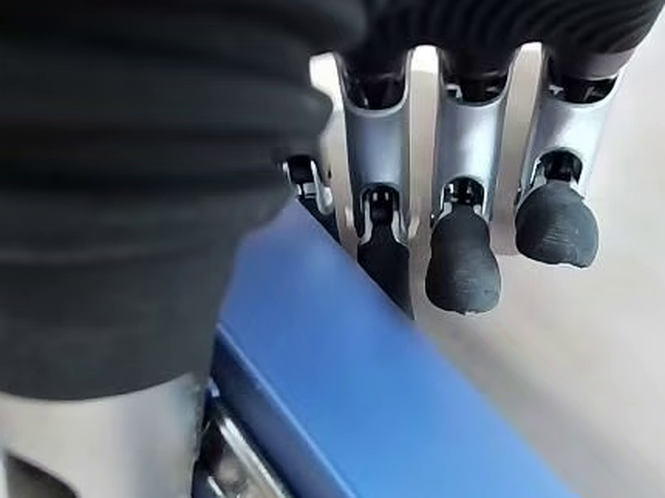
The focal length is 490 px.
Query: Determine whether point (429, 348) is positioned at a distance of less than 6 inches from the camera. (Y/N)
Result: Y
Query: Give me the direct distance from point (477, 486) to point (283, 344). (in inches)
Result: Approximately 1.6 inches
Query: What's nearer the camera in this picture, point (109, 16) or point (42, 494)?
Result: Point (109, 16)
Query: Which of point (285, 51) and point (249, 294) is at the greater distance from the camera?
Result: Point (249, 294)
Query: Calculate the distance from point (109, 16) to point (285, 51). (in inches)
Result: Approximately 0.7 inches
